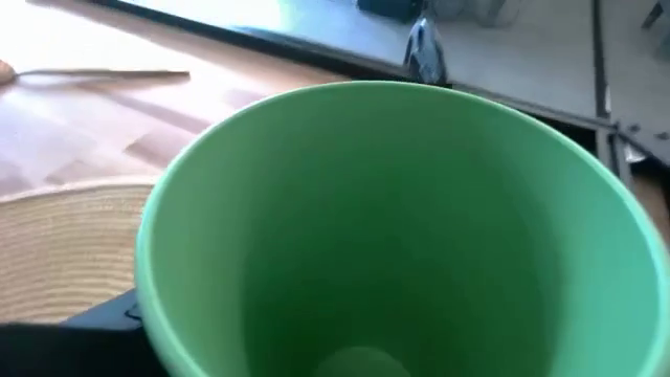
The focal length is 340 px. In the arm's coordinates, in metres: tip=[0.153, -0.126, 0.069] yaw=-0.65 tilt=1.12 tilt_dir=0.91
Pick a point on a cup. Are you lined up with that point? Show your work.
Cup: pixel (398, 230)
Where the gripper would land if lowered straight down: (372, 260)
Error right in the image ~ 0.008 m
Error up in the image ~ 0.005 m
Image right, in the arm's axes = (cos(yaw), sin(yaw)) = (cos(-0.65), sin(-0.65)) = (0.796, -0.605)
Image up, in the arm's axes = (-sin(yaw), cos(yaw)) = (0.605, 0.796)
Move = error right * image right + error up * image up = 0.008 * (0.796, -0.605) + 0.005 * (0.605, 0.796) = (0.009, -0.001) m
Goal = tip + move = (0.153, -0.126) + (0.009, -0.001) = (0.162, -0.127) m
Distance to move = sqrt(0.009**2 + (-0.001)**2) = 0.009 m
Lined up (within 0.02 m)? 0.009 < 0.02, so yes
